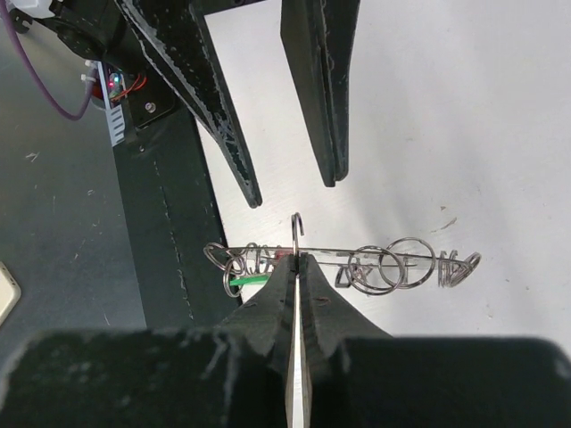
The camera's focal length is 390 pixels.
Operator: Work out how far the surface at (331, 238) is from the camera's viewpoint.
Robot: 40.3 centimeters
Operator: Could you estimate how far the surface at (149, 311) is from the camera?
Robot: 47.6 centimeters
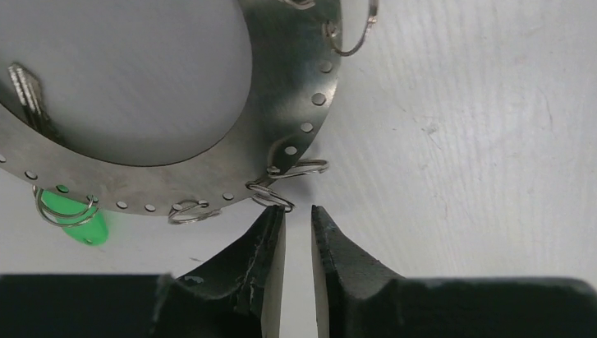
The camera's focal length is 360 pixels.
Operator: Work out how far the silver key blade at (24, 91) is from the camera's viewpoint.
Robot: 12.0 centimeters
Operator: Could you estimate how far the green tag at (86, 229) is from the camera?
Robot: 16.7 centimeters
